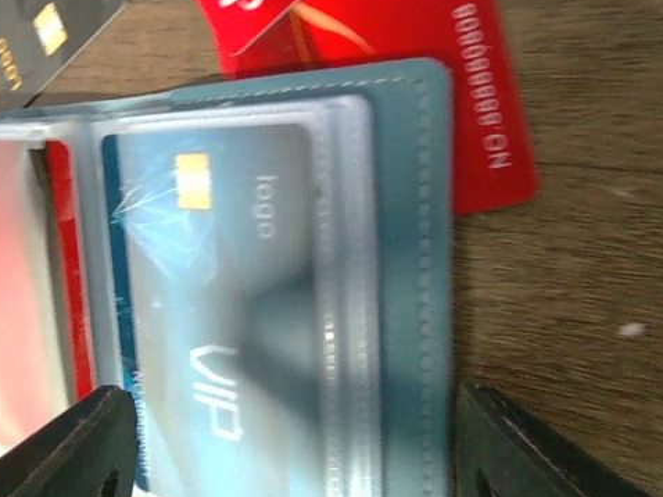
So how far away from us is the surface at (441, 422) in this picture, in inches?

around 3.8 in

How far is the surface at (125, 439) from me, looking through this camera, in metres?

around 0.096 m

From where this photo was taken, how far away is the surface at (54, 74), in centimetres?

around 13.3 cm

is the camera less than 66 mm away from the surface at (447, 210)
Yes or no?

no

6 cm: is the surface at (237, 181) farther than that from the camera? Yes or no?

yes

